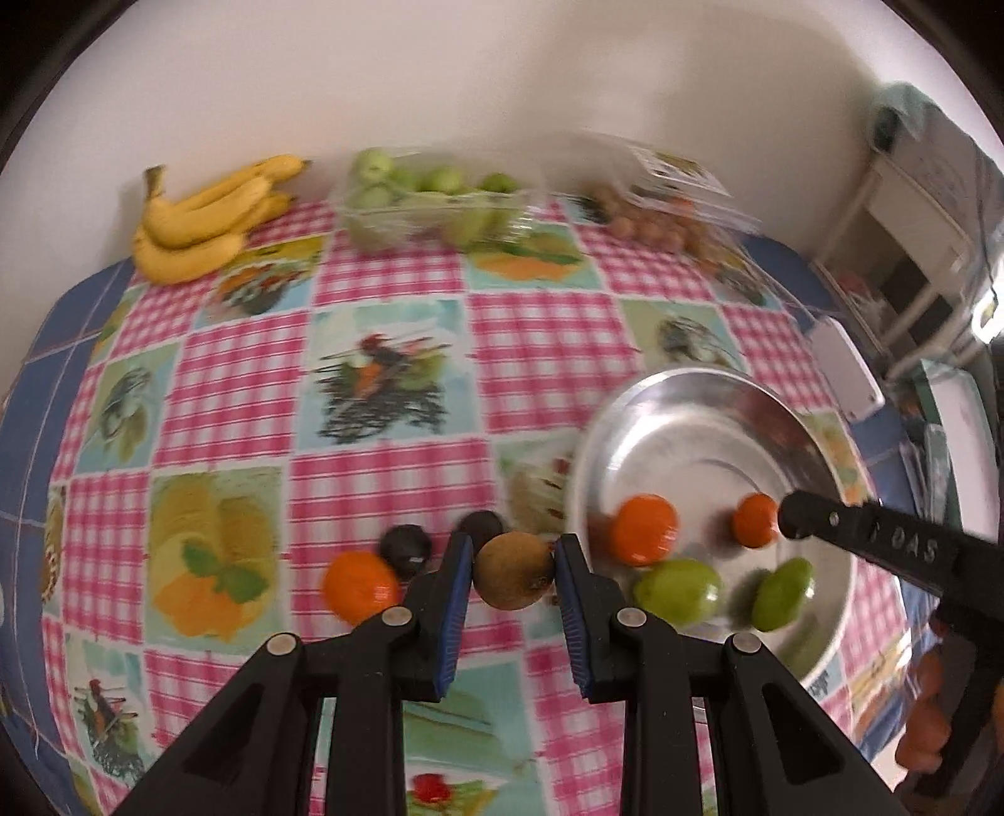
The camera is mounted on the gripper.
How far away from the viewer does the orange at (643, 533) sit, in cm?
19
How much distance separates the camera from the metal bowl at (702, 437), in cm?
26
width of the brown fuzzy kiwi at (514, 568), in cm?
3
